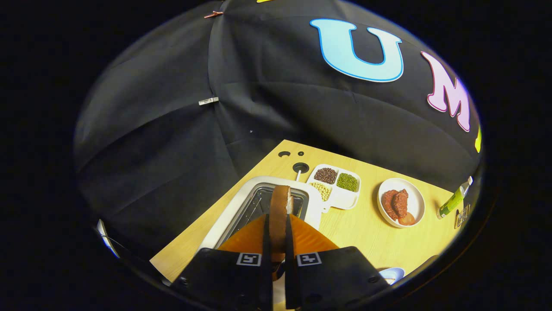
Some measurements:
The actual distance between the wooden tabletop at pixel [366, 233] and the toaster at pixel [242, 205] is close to 29.7 cm.
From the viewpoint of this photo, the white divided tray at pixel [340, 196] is 33.1 cm away.
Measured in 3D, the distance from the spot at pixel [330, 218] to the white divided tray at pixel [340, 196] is 7.2 cm.
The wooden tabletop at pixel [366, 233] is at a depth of 24.8 cm.
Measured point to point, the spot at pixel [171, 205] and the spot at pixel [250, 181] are 61.4 cm apart.
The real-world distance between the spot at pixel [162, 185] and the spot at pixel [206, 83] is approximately 57.9 cm.
